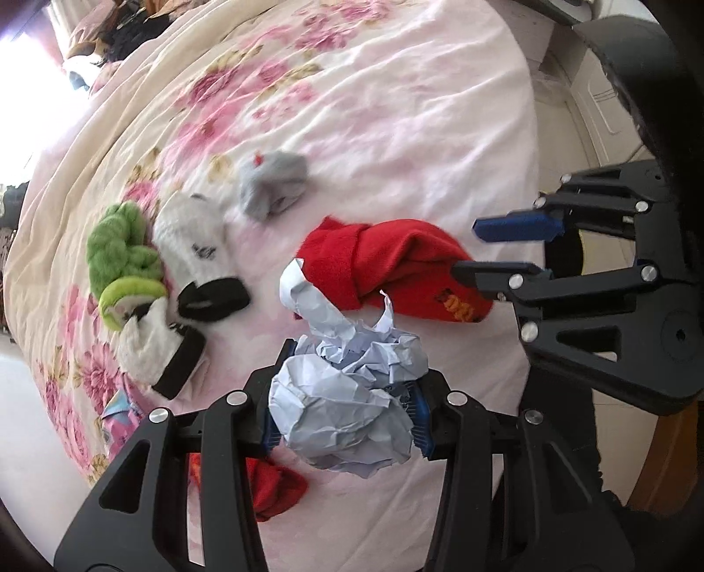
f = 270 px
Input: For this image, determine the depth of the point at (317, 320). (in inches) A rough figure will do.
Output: Approximately 3 in.
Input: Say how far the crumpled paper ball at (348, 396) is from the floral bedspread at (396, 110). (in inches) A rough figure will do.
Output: roughly 11 in
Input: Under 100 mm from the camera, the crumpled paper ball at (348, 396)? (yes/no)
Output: yes
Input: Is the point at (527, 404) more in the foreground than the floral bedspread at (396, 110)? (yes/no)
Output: yes
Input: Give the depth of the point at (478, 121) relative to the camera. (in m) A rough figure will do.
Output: About 0.22 m.
